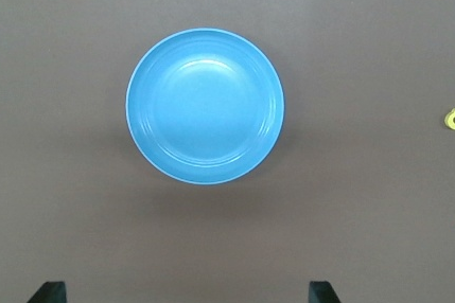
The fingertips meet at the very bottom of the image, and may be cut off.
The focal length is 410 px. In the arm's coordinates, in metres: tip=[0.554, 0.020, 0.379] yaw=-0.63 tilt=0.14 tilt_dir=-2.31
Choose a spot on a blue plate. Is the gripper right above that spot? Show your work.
Blue plate: at (205, 97)
Where the gripper would land: (210, 116)
Error right in the picture ≈ -0.006 m
Error up in the picture ≈ 0.023 m
Picture right, in the arm's axes = (cos(yaw), sin(yaw)) = (cos(-0.63), sin(-0.63)) = (0.808, -0.589)
Picture up, in the arm's axes = (-sin(yaw), cos(yaw)) = (0.589, 0.808)
Move = error right * picture right + error up * picture up = -0.006 * (0.808, -0.589) + 0.023 * (0.589, 0.808) = (0.009, 0.022) m
Target = tip + move = (0.554, 0.020) + (0.009, 0.022) = (0.563, 0.042) m
Distance to move = sqrt(0.009^2 + 0.022^2) = 0.024 m
Lined up (within 0.02 m)? 0.024 >= 0.02, so no
